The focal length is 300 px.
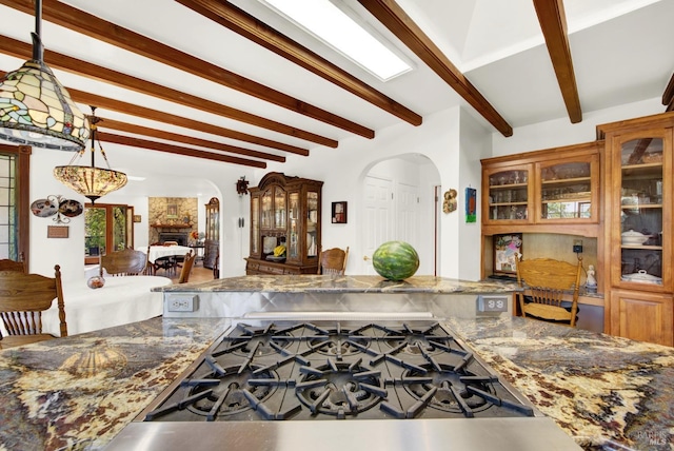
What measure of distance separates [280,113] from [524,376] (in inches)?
117

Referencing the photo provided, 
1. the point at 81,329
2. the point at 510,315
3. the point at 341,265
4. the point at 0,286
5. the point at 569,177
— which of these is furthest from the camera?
the point at 341,265

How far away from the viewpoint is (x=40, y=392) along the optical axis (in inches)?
28.2

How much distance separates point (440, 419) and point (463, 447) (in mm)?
70

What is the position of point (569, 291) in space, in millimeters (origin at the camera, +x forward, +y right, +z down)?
(2727, 2085, 591)

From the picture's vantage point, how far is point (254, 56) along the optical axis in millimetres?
2062

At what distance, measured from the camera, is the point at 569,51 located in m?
1.90

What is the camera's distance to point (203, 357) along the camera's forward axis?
0.91m

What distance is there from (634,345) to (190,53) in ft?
8.97

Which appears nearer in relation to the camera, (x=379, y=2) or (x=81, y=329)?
(x=379, y=2)

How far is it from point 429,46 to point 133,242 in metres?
11.2

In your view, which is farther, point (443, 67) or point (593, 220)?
point (593, 220)

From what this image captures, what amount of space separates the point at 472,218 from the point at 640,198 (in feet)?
4.05

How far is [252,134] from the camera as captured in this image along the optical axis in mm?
3879

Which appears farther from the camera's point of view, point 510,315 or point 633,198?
point 633,198

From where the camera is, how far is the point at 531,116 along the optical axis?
3125 millimetres

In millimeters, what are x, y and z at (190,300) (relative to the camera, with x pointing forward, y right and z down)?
(1353, -654, 335)

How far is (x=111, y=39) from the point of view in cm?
176

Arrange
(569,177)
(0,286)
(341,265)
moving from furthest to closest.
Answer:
1. (341,265)
2. (569,177)
3. (0,286)

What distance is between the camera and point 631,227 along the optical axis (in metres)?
2.40

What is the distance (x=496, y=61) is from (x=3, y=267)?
4340 mm

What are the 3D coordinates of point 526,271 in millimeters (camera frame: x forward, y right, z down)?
(2539, 1581, 383)

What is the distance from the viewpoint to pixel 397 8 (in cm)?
162
